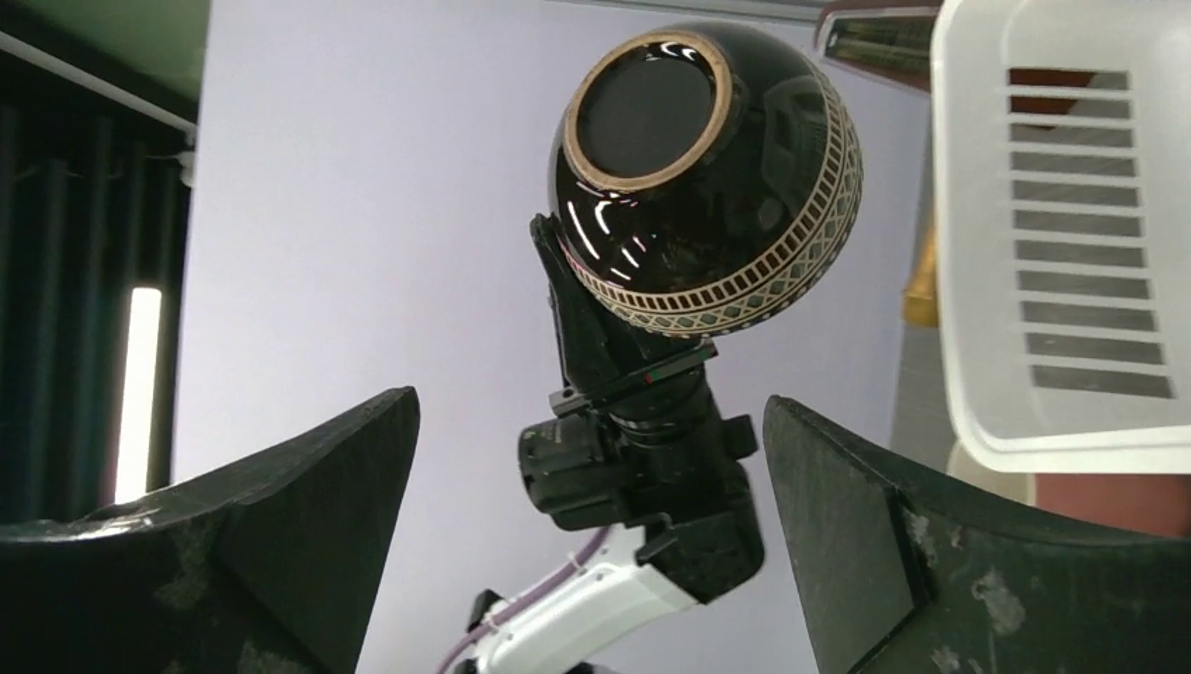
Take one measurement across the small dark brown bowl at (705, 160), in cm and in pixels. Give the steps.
Real size: about 9.8 cm
Opposite edges: (558, 218), (856, 136)
Size in pixels = sqrt((856 - 558)^2 + (218 - 136)^2) = 309 px
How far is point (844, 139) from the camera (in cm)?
18.7
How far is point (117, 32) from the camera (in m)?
1.654
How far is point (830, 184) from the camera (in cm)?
18.3
